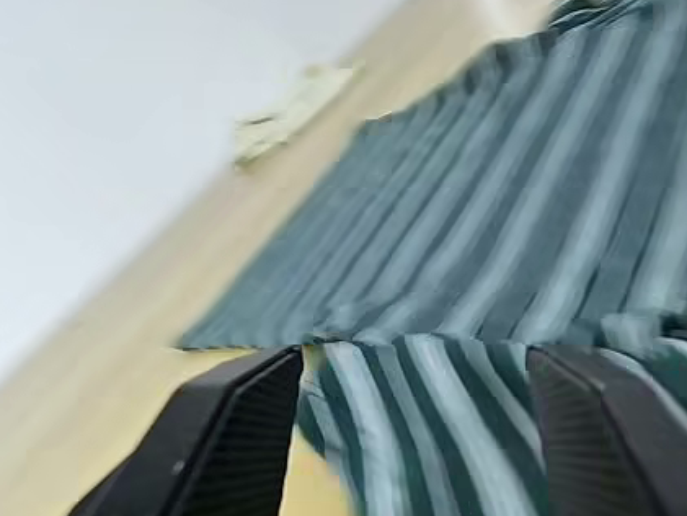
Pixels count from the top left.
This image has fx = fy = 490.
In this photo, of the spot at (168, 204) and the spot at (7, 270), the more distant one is the spot at (168, 204).
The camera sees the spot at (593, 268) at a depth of 0.170 metres.
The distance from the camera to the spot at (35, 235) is 0.633 metres.
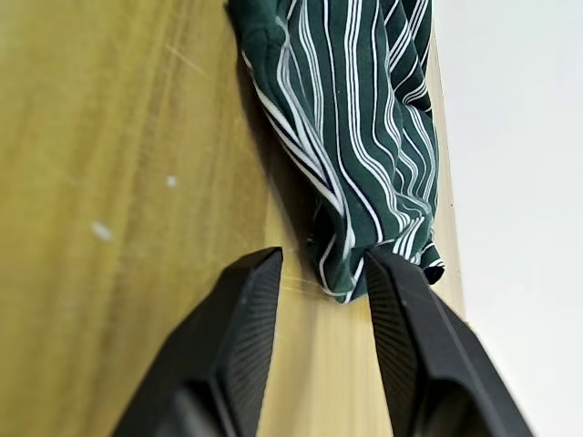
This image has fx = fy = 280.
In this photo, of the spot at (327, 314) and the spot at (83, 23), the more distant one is the spot at (327, 314).
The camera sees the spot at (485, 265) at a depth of 0.588 metres.
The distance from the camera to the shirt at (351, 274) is 0.147 metres.
